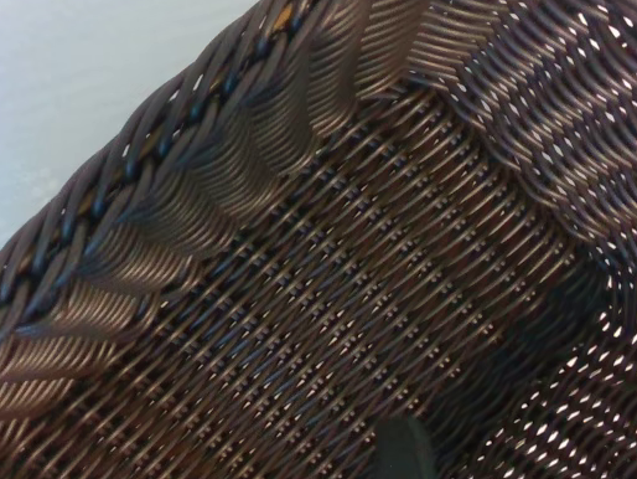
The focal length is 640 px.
The basket at (265, 313) appears at a camera distance of 28 cm.
The distance of the basket at (265, 313) from pixel (294, 401) is about 4 cm.
The direct distance between pixel (444, 222) and pixel (83, 433) works out to 18 cm.
